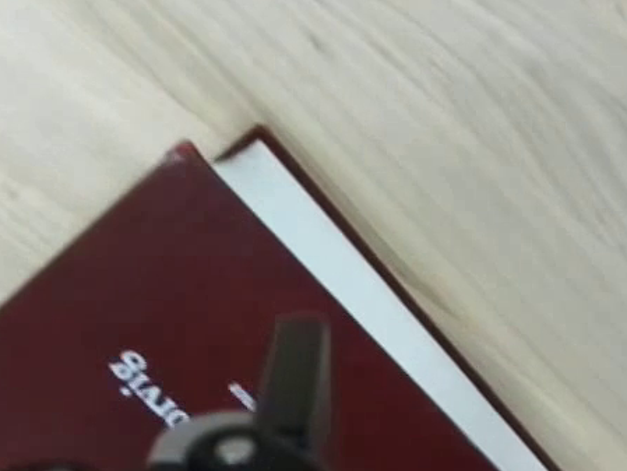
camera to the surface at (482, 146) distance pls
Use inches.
Close to 10.5 in.
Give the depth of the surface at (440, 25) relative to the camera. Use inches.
The surface at (440, 25) sits about 10.2 in away.
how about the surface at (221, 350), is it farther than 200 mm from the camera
yes
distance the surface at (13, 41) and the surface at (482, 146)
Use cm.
12.4 cm or so.
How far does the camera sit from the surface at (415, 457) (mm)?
That's 257 mm.
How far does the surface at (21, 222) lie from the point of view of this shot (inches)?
Somewhere near 11.2 in.
